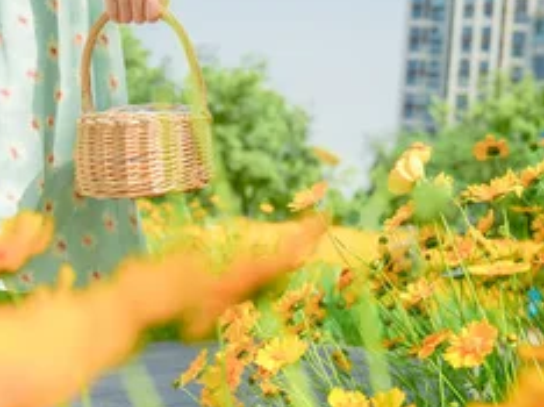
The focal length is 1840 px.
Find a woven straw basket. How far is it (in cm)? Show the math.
Position in the image: (142, 138)
Endpoints: (110, 198), (189, 38)
Span in pixels = √((189 − 110)² + (198 − 38)²) = 178 px
True span ≈ 22.0 cm
Distance from the camera = focal length × true span ÷ span in pixels = 1840 × 22.0 ÷ 178 = 227.4 cm
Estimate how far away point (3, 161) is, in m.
2.384
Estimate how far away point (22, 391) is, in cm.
130.4
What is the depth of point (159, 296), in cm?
139.4
